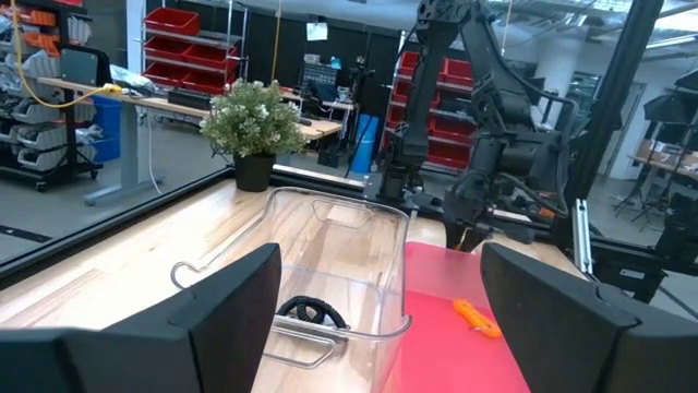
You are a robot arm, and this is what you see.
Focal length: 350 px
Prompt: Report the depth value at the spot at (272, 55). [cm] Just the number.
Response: 367.2

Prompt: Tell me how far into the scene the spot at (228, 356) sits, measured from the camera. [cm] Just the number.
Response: 7.1

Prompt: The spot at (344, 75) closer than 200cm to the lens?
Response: no

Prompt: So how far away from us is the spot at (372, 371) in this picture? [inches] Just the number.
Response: 12.9

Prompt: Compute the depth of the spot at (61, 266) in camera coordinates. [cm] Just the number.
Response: 39.2

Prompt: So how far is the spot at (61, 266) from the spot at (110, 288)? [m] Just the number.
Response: 0.074

